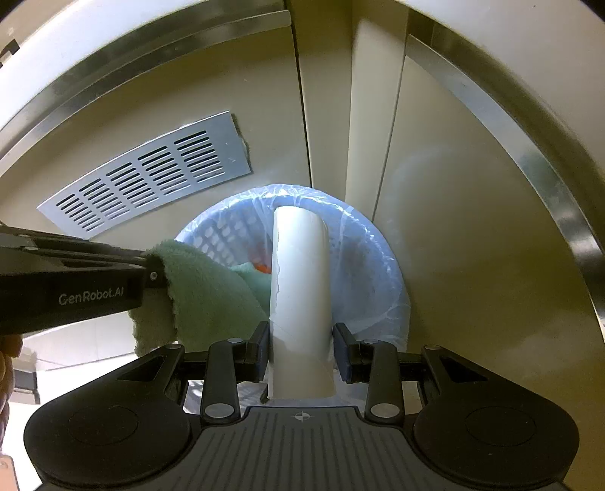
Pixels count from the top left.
the surface at (82,207) depth	23.4 centimeters.
the surface at (186,105) depth	18.7 centimeters.
the surface at (175,112) depth	18.9 centimeters.
